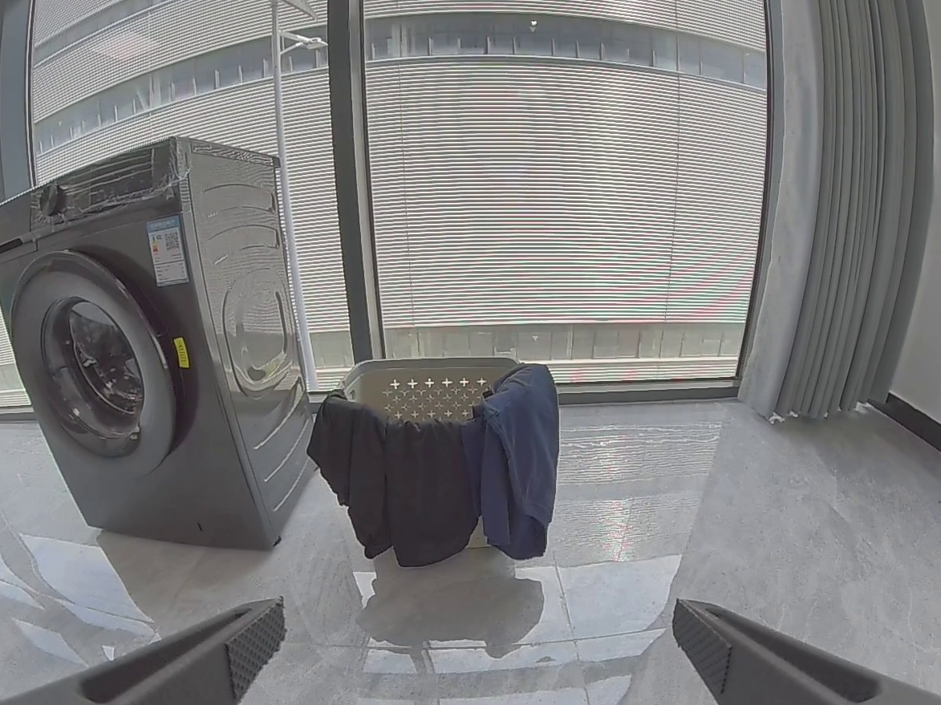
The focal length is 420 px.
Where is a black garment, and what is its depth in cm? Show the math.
Position in the image: (399, 474)
Edge pixels: (318, 468), (475, 505)
Apparent span = sqrt((475 - 318)**2 + (505 - 468)**2) = 161 px
Physical span ~ 29.6 cm
Distance = focal length * physical span / apparent span = 420 * 29.6 / 161 = 77.2 cm
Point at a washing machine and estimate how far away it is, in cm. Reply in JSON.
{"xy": [143, 273], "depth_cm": 58.4}
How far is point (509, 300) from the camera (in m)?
1.446
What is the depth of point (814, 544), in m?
0.781
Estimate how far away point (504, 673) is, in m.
0.608
